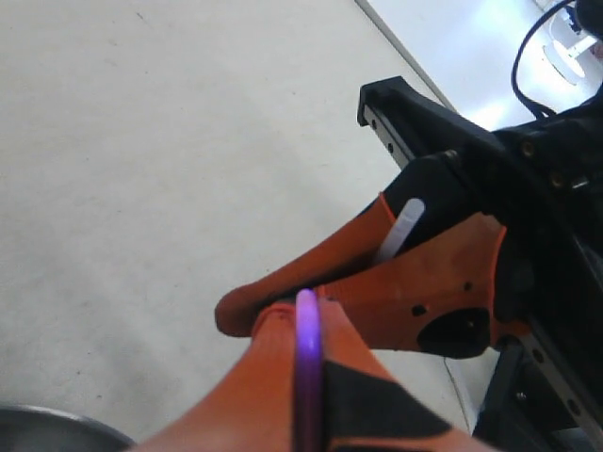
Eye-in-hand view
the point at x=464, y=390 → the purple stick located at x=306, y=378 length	433 millimetres
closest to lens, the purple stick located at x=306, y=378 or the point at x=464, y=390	the purple stick located at x=306, y=378
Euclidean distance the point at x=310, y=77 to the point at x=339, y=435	571 millimetres
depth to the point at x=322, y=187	497 millimetres
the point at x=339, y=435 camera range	62 millimetres
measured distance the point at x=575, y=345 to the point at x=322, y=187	353 millimetres
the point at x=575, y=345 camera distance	157 millimetres
